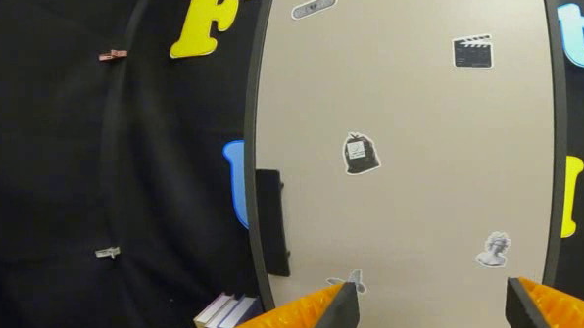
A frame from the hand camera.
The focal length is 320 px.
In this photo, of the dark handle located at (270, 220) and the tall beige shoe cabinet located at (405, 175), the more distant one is the dark handle.
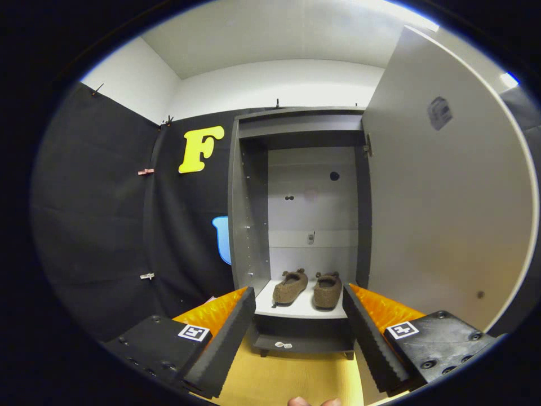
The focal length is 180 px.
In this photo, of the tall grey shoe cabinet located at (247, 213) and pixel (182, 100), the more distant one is pixel (182, 100).
